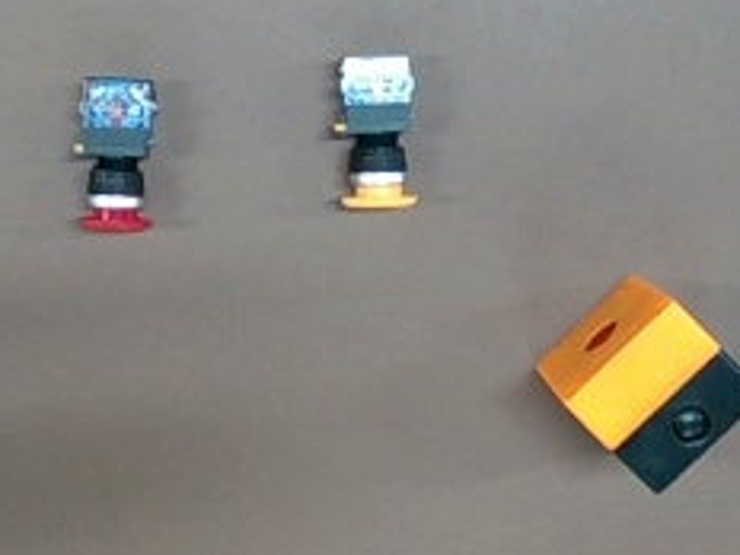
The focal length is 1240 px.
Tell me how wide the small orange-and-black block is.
0.086 meters
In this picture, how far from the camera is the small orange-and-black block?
0.579 meters
